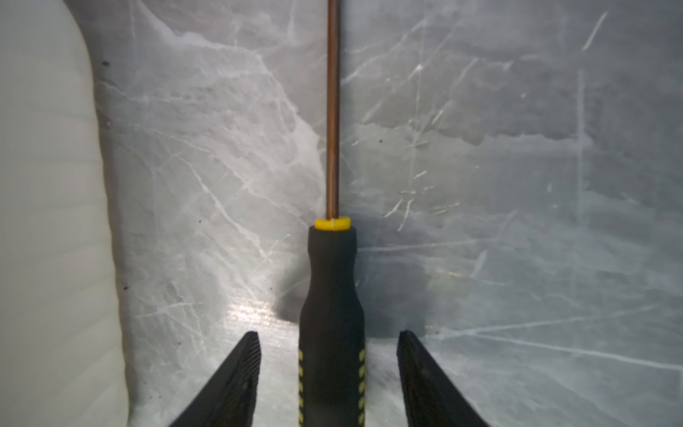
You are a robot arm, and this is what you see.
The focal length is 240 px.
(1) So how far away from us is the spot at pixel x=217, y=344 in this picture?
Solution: 0.115 metres
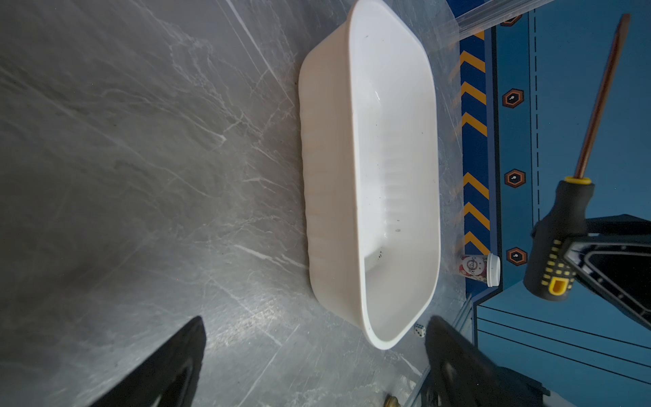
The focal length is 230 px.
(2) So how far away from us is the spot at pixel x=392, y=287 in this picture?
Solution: 0.250 metres
